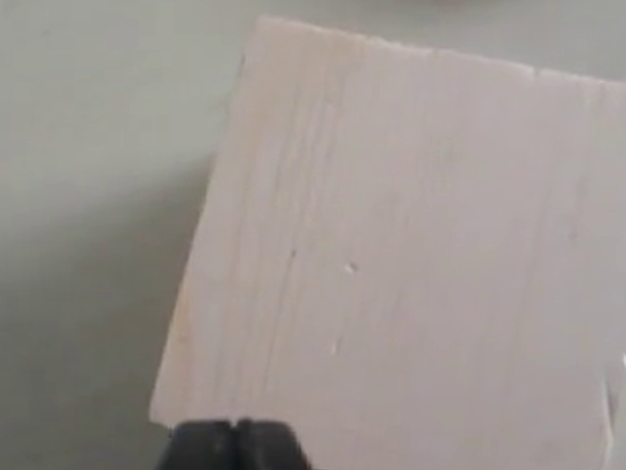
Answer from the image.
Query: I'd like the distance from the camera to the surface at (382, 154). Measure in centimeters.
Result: 18.6 centimeters.
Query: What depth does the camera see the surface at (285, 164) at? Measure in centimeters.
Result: 18.7 centimeters.
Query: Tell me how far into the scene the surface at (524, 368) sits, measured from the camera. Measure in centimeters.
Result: 17.6 centimeters.
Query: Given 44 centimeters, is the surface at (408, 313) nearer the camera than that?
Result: Yes.
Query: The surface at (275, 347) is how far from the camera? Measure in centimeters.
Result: 18.0 centimeters.
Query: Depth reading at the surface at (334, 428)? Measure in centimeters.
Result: 17.7 centimeters.
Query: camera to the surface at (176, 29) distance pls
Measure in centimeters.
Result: 27.7 centimeters.
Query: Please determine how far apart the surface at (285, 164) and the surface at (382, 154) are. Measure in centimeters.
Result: 1.8 centimeters.
